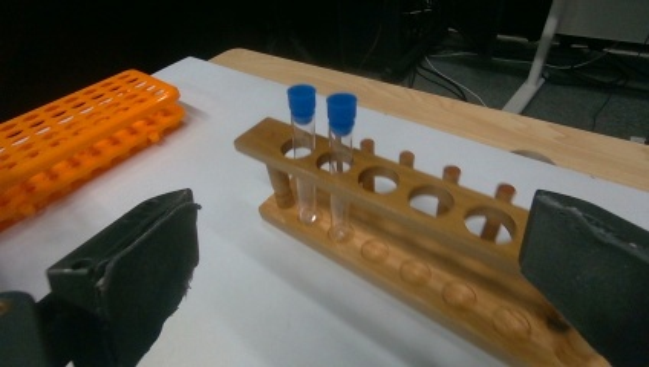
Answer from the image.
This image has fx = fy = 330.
Q1. Give the 3D distance separating the tubes at (x=340, y=115) and point (x=95, y=204).
Options: 289mm | 611mm
A1. 289mm

Q2. Give the 3D distance separating the orange rack at (x=77, y=138) and point (x=51, y=168).
Options: 47mm | 13mm | 25mm
A2. 47mm

Q3. Give the 3D distance separating point (x=410, y=63) and point (x=120, y=245).
Options: 889mm | 1802mm | 3655mm | 438mm
A3. 1802mm

Q4. Give the 3D distance separating point (x=300, y=194) and point (x=207, y=329).
Options: 18mm | 61mm | 34mm | 111mm
A4. 111mm

Q5. Distance of the tubes at (x=340, y=115) from the lens?
Options: 627mm | 173mm | 329mm
A5. 173mm

Q6. The orange rack at (x=77, y=138) and point (x=410, y=63): which is further from the camera?
Options: point (x=410, y=63) | the orange rack at (x=77, y=138)
A6. point (x=410, y=63)

Q7. What's the z-distance of point (x=51, y=168) from the camera?
Options: 342mm | 237mm
A7. 342mm

Q8. Point (x=479, y=280) — depth?
Options: 209mm | 118mm
A8. 209mm

